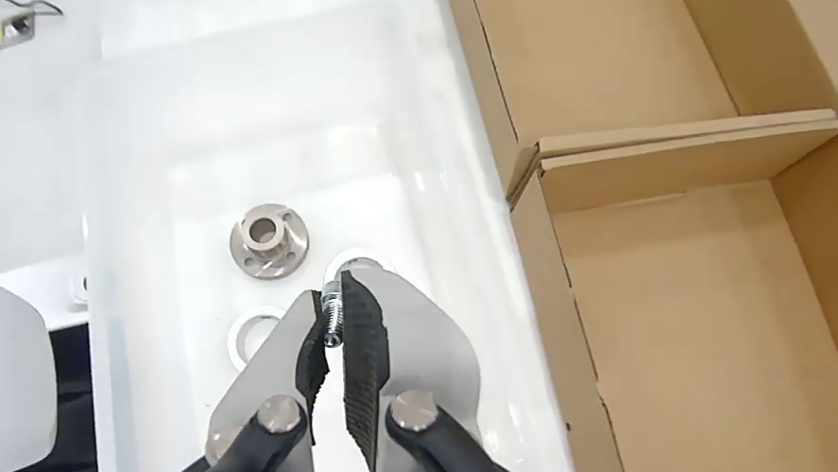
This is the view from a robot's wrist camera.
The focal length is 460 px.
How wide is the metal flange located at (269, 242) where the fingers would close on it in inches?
2.1 inches
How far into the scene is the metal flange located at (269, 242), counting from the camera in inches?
12.0 inches
